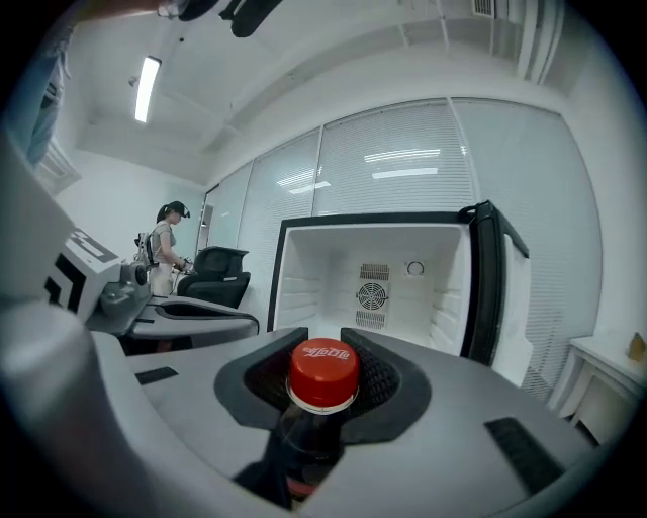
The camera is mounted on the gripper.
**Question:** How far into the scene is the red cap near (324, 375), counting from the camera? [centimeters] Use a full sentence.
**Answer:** Looking through the camera, the red cap near (324, 375) is about 5.9 cm away.

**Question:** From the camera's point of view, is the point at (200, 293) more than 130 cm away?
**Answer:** No

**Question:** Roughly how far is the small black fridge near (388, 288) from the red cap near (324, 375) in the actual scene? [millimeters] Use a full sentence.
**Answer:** As the crow flies, the small black fridge near (388, 288) to the red cap near (324, 375) is 423 mm.

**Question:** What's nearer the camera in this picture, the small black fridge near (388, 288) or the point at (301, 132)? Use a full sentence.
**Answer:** Of the small black fridge near (388, 288) and the point at (301, 132), the camera is closer to the small black fridge near (388, 288).

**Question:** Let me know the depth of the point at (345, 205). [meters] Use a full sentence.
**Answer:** The point at (345, 205) is at a depth of 1.032 m.

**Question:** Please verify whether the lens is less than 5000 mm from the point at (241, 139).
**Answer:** Yes

